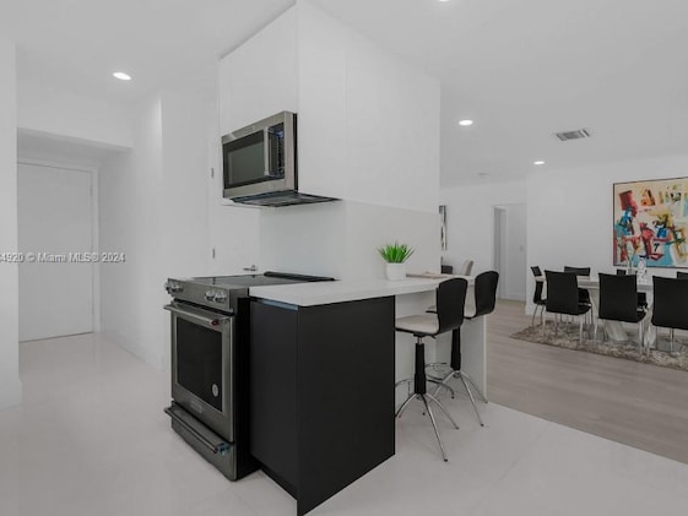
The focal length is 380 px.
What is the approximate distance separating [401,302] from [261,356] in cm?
116

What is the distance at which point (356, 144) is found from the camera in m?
2.48

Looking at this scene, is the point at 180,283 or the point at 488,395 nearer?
the point at 180,283

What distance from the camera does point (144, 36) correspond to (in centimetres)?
267

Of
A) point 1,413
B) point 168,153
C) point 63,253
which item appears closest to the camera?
point 1,413

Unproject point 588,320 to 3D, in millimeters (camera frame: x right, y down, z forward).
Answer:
(3902, 998, 5861)

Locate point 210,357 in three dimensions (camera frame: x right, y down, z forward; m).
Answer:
(-0.70, 0.53, 2.04)

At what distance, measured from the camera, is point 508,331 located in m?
5.29

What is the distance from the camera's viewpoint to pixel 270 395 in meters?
1.78

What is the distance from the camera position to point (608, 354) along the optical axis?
4.13m

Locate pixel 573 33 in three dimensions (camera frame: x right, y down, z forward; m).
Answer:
(1.51, -1.47, 2.41)

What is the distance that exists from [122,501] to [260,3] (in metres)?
2.67

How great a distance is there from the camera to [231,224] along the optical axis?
3788 millimetres

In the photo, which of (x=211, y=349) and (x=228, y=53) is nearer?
(x=211, y=349)

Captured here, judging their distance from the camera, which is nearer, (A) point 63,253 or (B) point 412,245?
(B) point 412,245

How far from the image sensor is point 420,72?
2.98 m

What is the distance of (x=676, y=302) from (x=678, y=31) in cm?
280

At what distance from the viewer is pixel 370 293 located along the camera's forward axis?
1.87m

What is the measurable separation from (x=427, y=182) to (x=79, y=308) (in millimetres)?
4741

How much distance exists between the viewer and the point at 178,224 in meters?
3.75

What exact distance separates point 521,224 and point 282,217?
7.04 m

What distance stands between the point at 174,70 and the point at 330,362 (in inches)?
111

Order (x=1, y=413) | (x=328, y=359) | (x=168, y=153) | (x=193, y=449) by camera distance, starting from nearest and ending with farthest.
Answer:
(x=328, y=359) → (x=193, y=449) → (x=1, y=413) → (x=168, y=153)
